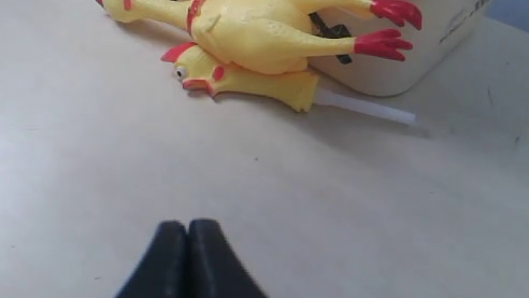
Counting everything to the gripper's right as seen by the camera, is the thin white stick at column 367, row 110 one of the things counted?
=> Yes
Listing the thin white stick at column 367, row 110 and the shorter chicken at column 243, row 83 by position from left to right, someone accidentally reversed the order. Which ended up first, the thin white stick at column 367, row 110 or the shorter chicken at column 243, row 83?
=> The thin white stick
